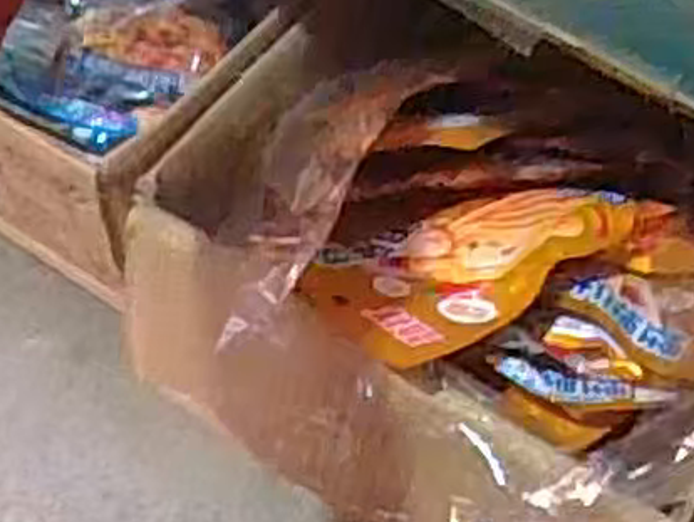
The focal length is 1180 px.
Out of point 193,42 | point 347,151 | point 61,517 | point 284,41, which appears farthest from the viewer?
point 61,517

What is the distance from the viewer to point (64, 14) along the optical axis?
669mm

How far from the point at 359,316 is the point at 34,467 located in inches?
15.61

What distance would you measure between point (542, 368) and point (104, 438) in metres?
0.400

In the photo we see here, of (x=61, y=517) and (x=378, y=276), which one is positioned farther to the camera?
(x=61, y=517)

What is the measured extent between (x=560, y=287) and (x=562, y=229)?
0.027 m

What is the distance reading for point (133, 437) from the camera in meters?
0.817

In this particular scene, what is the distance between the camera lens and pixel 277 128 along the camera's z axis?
583mm

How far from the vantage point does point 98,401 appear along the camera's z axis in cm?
82.7

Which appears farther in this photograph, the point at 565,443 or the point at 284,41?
the point at 284,41

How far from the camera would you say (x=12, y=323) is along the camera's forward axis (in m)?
0.859

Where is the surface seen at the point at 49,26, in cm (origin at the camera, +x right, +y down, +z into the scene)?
(-16.9, -13.3, 66.9)

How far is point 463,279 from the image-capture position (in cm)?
51.6

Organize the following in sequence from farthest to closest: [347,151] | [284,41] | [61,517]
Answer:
[61,517] → [284,41] → [347,151]

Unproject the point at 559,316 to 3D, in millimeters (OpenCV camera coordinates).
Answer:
(95, 25, 527)

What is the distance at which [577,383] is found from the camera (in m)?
0.515

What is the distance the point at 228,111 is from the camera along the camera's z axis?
56.3 cm

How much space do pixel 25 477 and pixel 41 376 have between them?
73mm

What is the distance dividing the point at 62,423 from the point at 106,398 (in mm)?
33

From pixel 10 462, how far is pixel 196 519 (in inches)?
5.26

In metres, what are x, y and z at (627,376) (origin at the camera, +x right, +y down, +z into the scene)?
(0.121, 0.050, 0.507)

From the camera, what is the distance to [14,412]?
824mm

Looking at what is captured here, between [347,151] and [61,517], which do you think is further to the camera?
[61,517]
